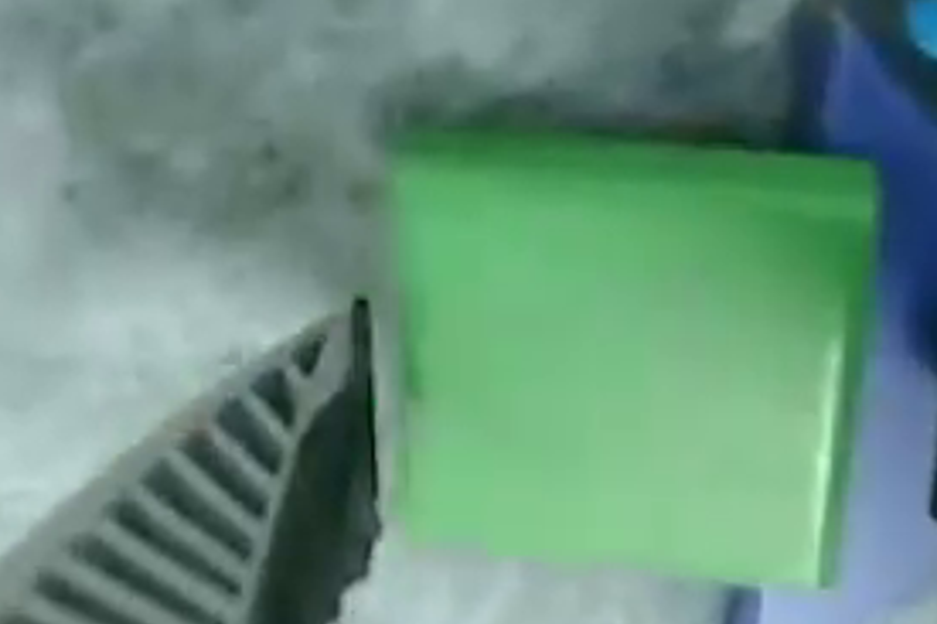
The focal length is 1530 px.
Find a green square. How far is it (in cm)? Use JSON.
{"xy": [628, 318], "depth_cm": 11.6}
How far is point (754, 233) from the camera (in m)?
0.11
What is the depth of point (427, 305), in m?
0.12
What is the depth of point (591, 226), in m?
0.11
